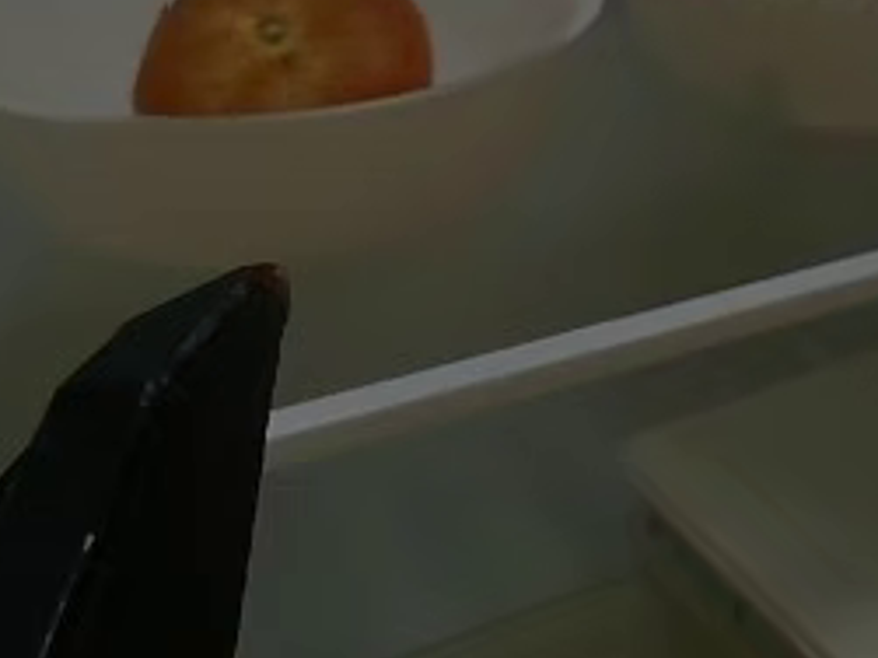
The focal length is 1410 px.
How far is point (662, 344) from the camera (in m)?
0.277
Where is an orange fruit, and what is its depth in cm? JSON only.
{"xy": [285, 29], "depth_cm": 27.8}
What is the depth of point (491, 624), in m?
0.544
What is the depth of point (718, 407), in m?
0.554
